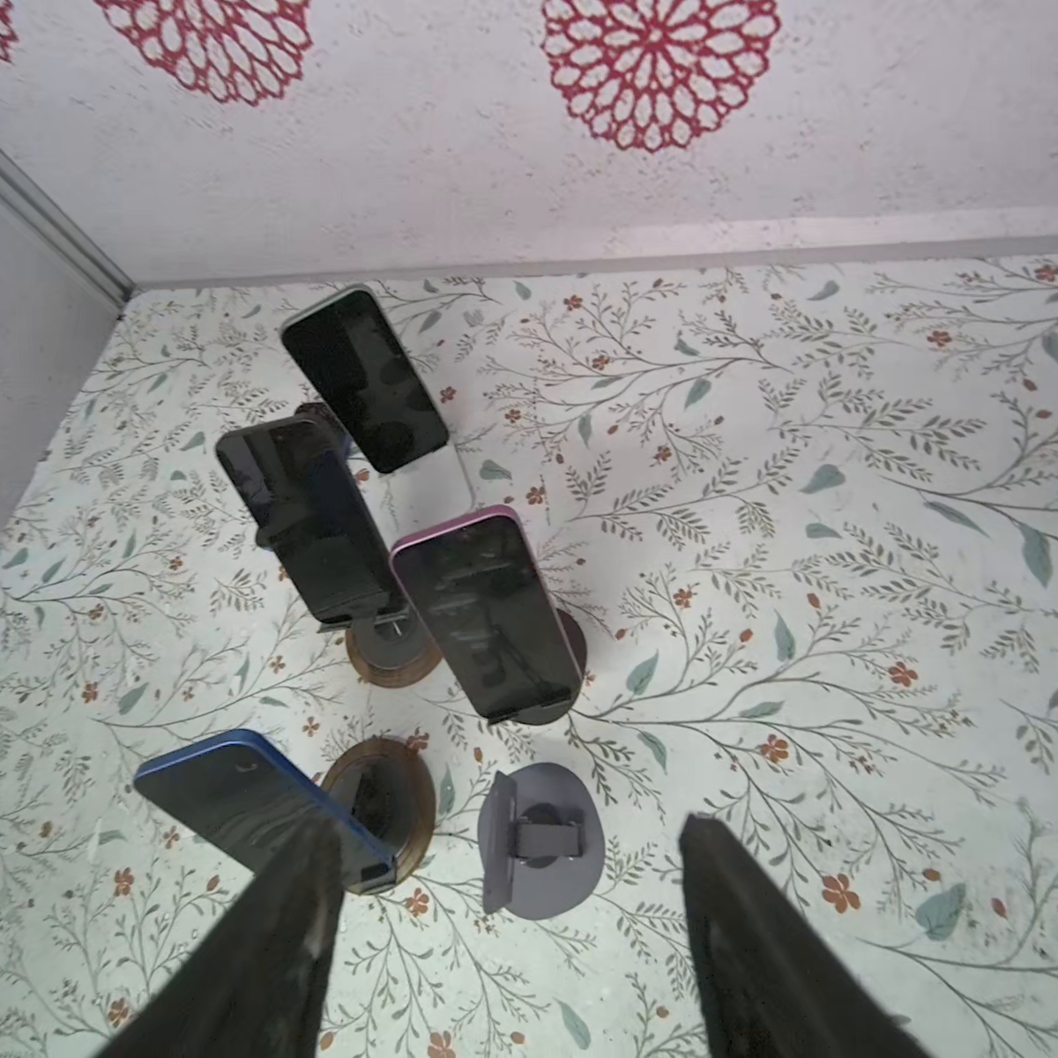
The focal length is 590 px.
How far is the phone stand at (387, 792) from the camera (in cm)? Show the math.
Real size: about 8.6 cm
Opposite edges: (352, 747), (428, 845)
Apparent size = sqrt((428 - 352)^2 + (845 - 747)^2) = 124 px
Distance from the camera = focal length * real size / apparent size = 590 * 8.6 / 124 = 40.9 cm
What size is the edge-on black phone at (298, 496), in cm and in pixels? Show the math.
Real size: about 14.3 cm
Opposite edges: (265, 422), (354, 619)
Apparent size = sqrt((354 - 265)^2 + (619 - 422)^2) = 216 px
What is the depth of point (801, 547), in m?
0.418
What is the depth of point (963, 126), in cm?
43.9
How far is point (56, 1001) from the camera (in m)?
0.431
